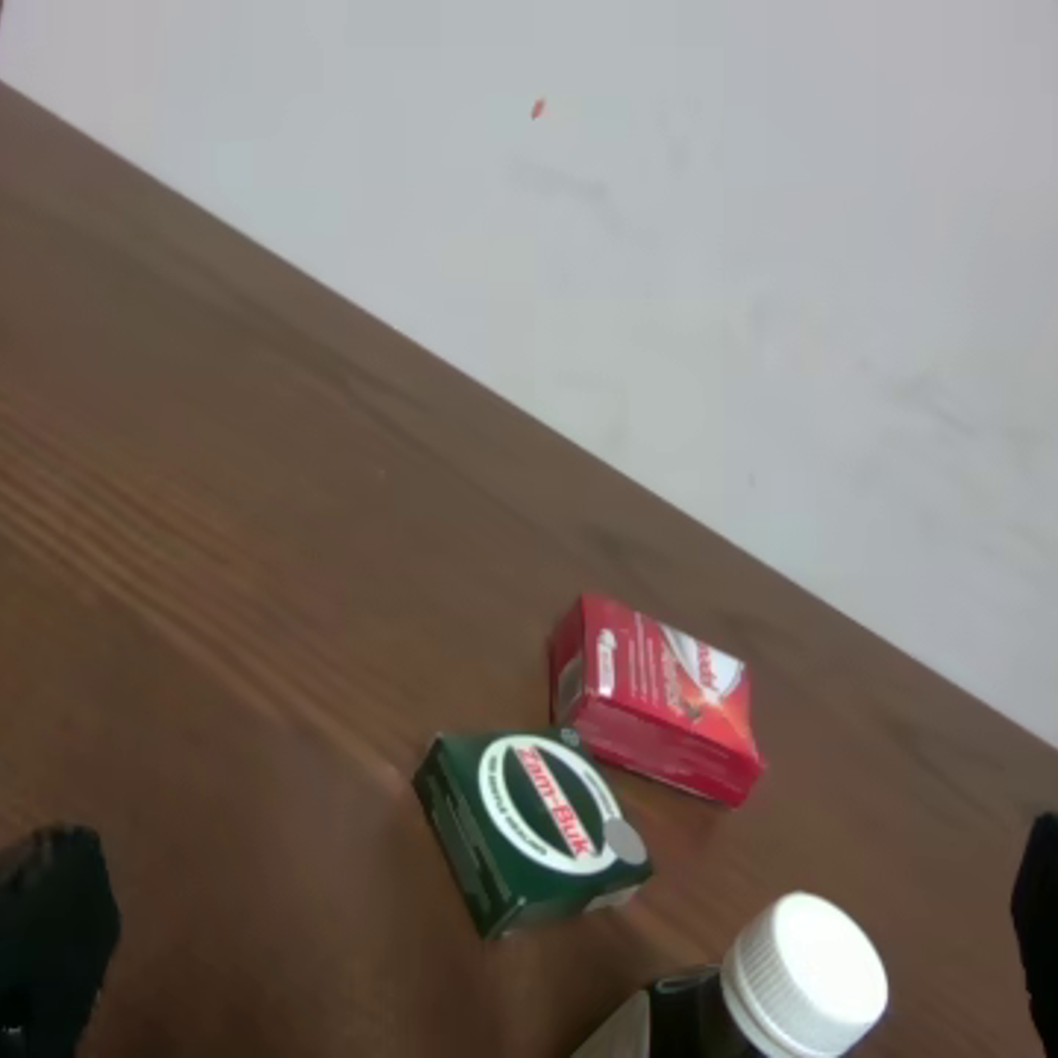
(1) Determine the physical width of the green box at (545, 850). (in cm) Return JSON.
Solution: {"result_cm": 6}
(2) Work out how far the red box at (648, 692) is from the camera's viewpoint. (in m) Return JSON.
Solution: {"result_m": 0.38}
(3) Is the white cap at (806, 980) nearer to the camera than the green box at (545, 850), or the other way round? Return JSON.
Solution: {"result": "white cap"}
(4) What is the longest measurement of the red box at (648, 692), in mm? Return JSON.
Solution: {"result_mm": 94}
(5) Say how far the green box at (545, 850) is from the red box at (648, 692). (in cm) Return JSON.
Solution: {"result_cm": 10}
